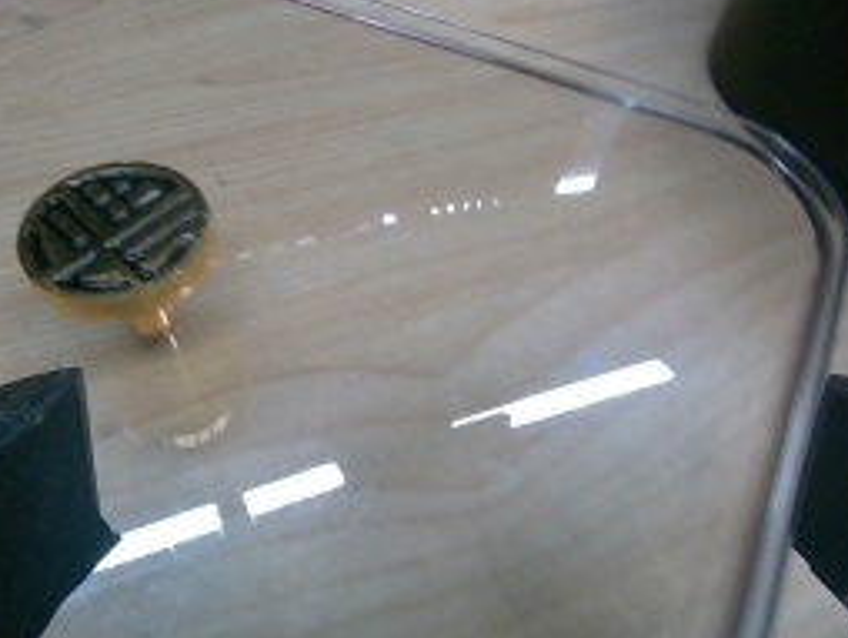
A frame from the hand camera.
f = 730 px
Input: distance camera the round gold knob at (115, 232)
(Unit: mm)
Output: 124
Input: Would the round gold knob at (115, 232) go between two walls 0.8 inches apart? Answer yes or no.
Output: No
